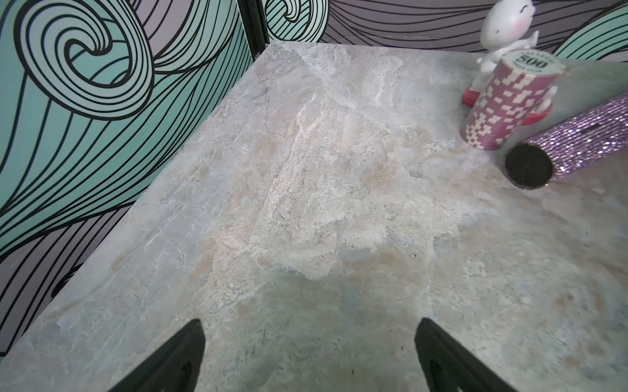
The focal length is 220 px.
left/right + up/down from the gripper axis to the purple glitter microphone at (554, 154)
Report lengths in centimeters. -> Right by 18.1 centimeters, then up by 4.3 centimeters.
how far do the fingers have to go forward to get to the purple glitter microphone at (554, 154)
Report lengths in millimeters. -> 97 millimeters.
